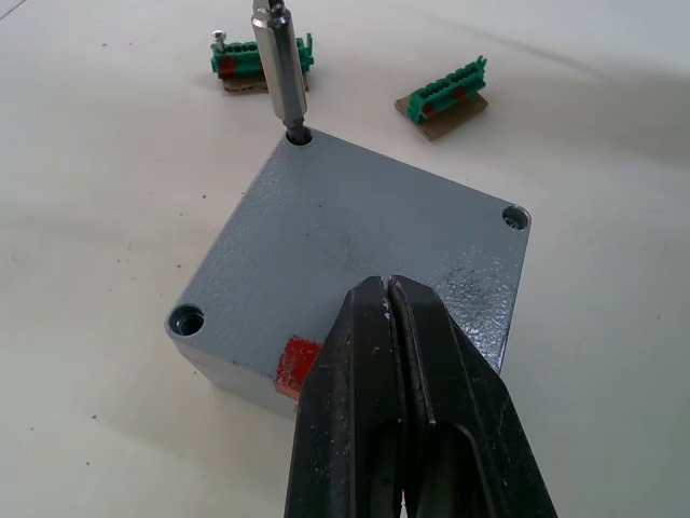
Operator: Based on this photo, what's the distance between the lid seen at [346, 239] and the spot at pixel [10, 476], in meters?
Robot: 0.122 meters.
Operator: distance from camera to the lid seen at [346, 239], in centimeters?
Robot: 11.0 centimeters.
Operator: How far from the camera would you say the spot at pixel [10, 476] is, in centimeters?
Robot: 12.4 centimeters.
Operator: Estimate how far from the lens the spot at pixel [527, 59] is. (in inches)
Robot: 9.6 inches.
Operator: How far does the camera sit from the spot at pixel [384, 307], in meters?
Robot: 0.082 meters.
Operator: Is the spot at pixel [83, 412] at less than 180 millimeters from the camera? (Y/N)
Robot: Y.
